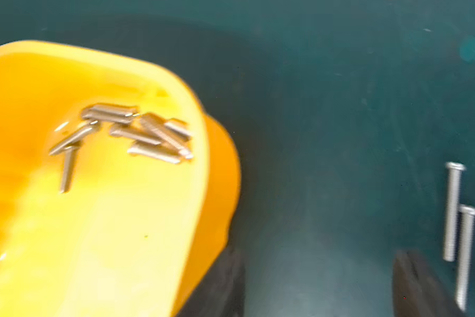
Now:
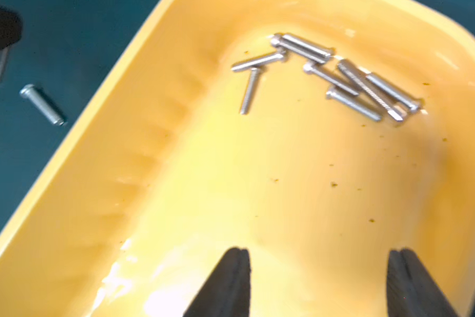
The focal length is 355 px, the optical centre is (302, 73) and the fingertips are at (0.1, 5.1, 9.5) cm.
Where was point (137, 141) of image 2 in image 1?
out of view
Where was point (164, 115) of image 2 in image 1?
out of view
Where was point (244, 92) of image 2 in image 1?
[62, 171]
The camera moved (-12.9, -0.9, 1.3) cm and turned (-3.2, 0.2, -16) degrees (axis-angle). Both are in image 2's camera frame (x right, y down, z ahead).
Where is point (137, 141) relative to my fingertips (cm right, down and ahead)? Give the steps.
Same point in image 1: out of view, so can't triangulate
Depth ≈ 19.3 cm
Right of the camera ≈ -9.0 cm
Down from the camera ≈ 3.5 cm
From the fingertips = (right, down, depth) - fingertips = (-9.0, 3.5, 19.3) - (0.1, 5.1, 9.5) = (-9.1, -1.6, 9.8) cm
Is that point where the fingertips would close? no
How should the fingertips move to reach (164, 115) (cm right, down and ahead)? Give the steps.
Same point in image 1: out of view, so can't triangulate
Depth ≈ 20.2 cm
Right of the camera ≈ -7.8 cm
Down from the camera ≈ 2.2 cm
From the fingertips = (right, down, depth) - fingertips = (-7.8, 2.2, 20.2) - (0.1, 5.1, 9.5) = (-7.9, -2.9, 10.7) cm
Is that point where the fingertips would close? no
